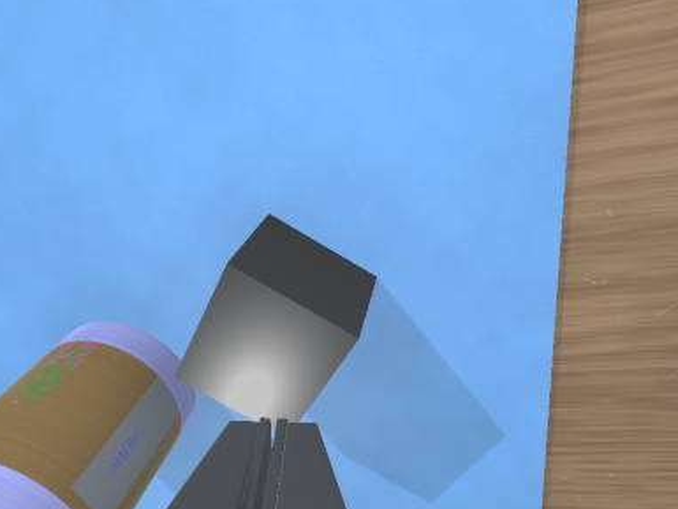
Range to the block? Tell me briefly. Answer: 15.7 cm, roughly.
